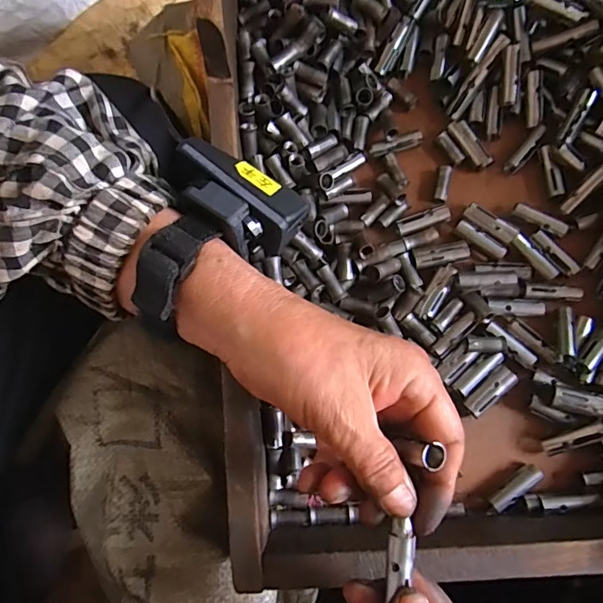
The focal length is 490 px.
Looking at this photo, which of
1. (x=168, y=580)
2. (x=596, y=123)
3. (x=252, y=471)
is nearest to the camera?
(x=252, y=471)

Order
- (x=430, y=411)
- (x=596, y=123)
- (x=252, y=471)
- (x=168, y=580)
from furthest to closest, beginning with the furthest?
(x=596, y=123), (x=168, y=580), (x=252, y=471), (x=430, y=411)

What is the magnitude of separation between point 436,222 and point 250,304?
6.82 inches

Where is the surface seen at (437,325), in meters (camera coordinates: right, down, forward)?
(0.090, 0.016, 0.322)

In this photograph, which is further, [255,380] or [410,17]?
[410,17]

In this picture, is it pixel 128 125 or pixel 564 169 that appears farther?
pixel 564 169

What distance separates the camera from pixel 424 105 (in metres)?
0.353

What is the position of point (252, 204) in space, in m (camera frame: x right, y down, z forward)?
(-0.024, -0.047, 0.237)

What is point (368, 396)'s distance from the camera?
21.2cm

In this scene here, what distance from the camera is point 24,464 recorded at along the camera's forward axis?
19.95 inches

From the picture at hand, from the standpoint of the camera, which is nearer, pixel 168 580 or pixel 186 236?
pixel 186 236

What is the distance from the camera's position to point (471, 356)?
31.5 centimetres

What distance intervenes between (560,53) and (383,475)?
1.034 ft

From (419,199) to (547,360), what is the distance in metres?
0.136

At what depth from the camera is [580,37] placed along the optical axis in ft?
1.076

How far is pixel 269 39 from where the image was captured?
33.4cm

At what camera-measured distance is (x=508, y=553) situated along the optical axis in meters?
0.255

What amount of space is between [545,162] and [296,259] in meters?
0.186

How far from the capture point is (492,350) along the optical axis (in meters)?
0.308

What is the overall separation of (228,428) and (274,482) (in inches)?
2.48

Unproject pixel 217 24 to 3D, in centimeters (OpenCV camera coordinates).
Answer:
(-4.8, -15.9, 28.0)

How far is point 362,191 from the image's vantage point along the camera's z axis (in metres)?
0.336

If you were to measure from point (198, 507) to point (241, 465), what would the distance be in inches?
2.89
